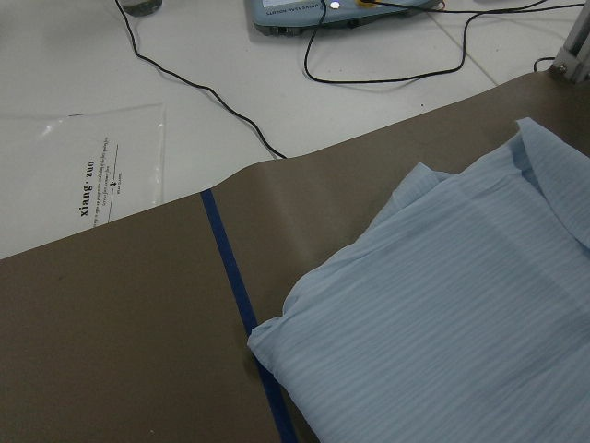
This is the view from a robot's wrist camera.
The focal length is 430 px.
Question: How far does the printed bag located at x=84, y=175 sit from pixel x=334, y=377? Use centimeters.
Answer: approx. 41.9 cm

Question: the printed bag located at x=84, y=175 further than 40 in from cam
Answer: nope

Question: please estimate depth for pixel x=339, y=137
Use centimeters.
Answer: approx. 55.1 cm

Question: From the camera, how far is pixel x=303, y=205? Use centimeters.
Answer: approx. 37.2 cm

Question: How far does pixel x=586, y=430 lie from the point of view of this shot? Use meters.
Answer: approx. 0.266 m

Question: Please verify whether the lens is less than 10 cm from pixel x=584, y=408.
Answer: nope

